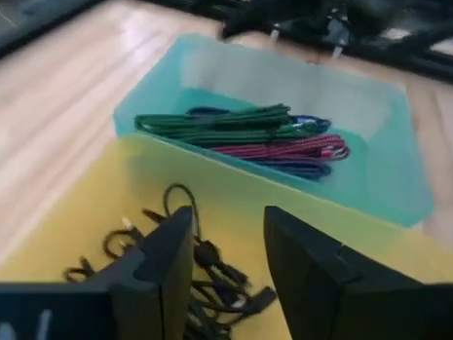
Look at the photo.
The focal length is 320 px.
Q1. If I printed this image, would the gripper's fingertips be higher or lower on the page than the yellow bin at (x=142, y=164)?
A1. Lower

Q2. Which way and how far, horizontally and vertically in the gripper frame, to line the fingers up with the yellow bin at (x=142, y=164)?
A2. 5.9 centimeters left, then 2.9 centimeters down

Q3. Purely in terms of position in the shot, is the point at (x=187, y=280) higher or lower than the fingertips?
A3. Lower

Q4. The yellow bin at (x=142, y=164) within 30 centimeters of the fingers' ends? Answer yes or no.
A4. Yes

